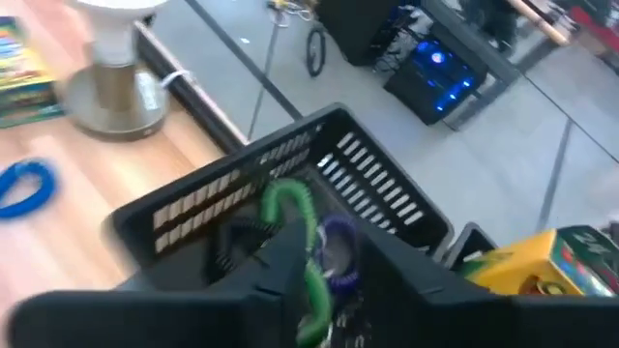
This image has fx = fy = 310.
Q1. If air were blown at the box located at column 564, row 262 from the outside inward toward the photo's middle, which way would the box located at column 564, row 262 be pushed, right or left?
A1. Left

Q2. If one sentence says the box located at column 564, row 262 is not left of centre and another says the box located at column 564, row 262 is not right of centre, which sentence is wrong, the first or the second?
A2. The second

